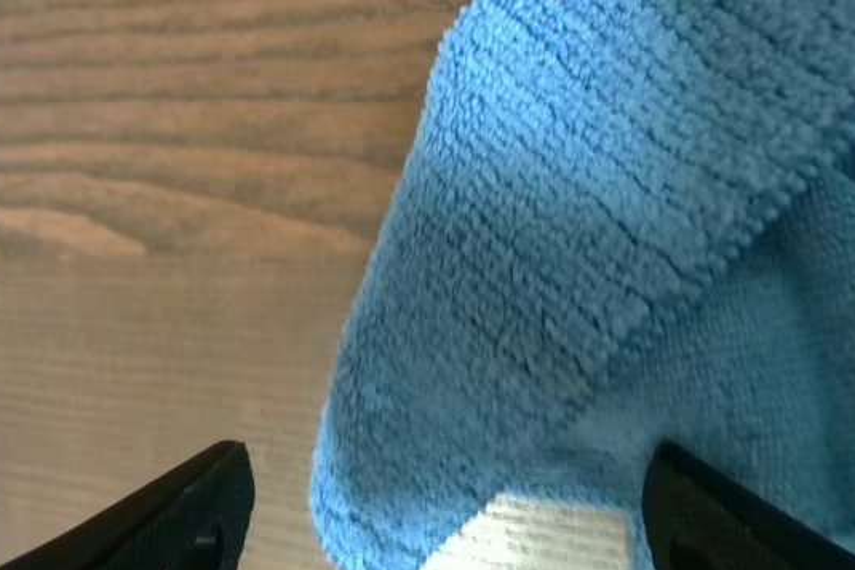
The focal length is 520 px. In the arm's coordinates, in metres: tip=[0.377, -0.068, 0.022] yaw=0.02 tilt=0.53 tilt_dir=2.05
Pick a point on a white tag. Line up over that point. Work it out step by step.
White tag: pixel (529, 537)
Going straight down, the gripper lands at: (445, 462)
Error right in the image ≈ 0.013 m
Error up in the image ≈ -0.025 m
Image right, in the arm's axes = (cos(yaw), sin(yaw)) = (cos(0.02), sin(0.02)) = (1.000, 0.020)
Image up, in the arm's axes = (-sin(yaw), cos(yaw)) = (-0.020, 1.000)
Move = error right * image right + error up * image up = 0.013 * (1.000, 0.020) + (-0.025) * (-0.020, 1.000) = (0.013, -0.025) m
New position = tip + move = (0.377, -0.068) + (0.013, -0.025) = (0.390, -0.093) m
Distance to move = sqrt(0.013^2 + (-0.025)^2) = 0.028 m
Lined up already (within 0.02 m)? 0.028 >= 0.02, so no
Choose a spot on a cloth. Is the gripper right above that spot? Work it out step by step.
Cloth: pixel (657, 277)
Going straight down, the gripper lands at: (445, 462)
Error right in the image ≈ 0.037 m
Error up in the image ≈ 0.035 m
Image right, in the arm's axes = (cos(yaw), sin(yaw)) = (cos(0.02), sin(0.02)) = (1.000, 0.020)
Image up, in the arm's axes = (-sin(yaw), cos(yaw)) = (-0.020, 1.000)
Move = error right * image right + error up * image up = 0.037 * (1.000, 0.020) + 0.035 * (-0.020, 1.000) = (0.036, 0.036) m
New position = tip + move = (0.377, -0.068) + (0.036, 0.036) = (0.413, -0.032) m
Distance to move = sqrt(0.036^2 + 0.036^2) = 0.051 m
Lined up (within 0.02 m)? 0.051 >= 0.02, so no
